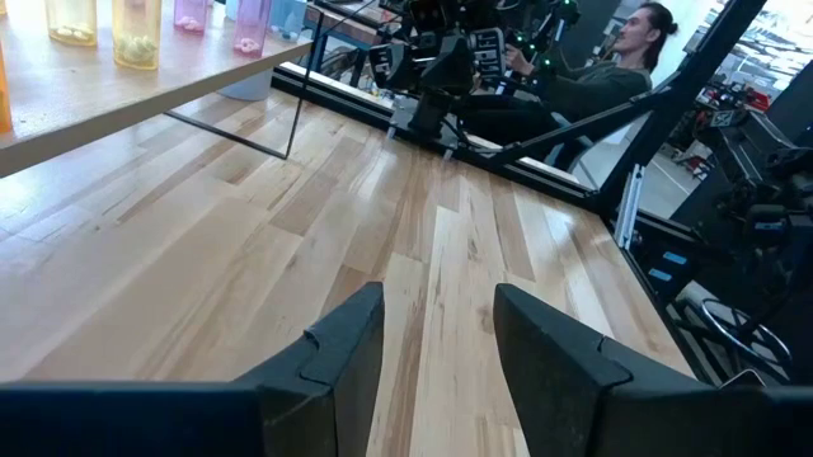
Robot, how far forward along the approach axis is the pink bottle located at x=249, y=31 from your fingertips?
Approximately 25.7 centimetres.
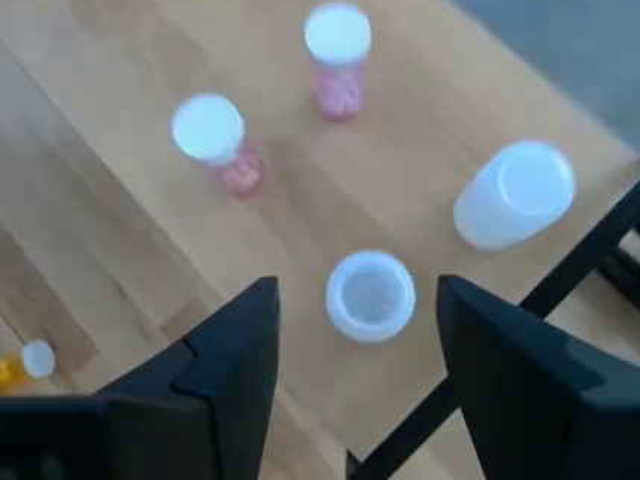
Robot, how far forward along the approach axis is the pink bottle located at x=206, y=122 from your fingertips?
Approximately 8.9 centimetres.
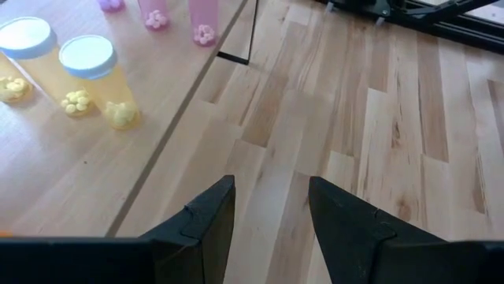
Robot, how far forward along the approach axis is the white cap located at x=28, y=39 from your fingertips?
Approximately 4.6 centimetres.
